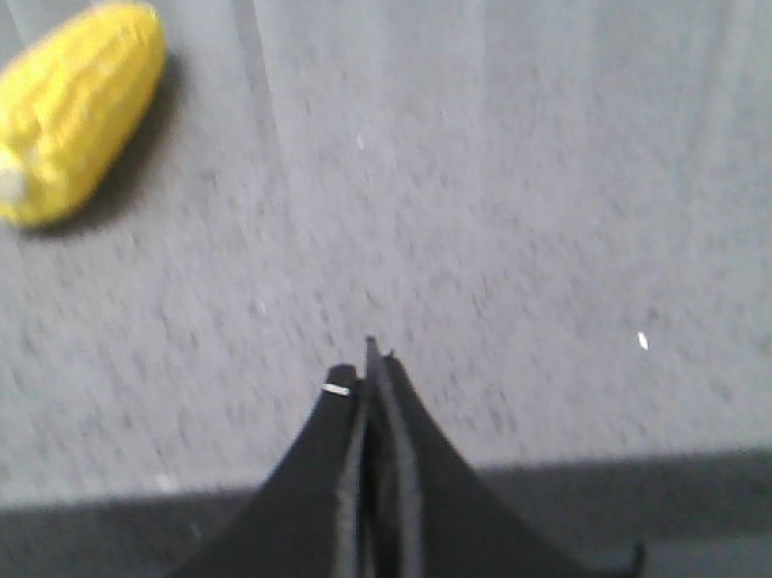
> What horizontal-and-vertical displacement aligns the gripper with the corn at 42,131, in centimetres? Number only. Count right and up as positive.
[-11.4, 1.7]
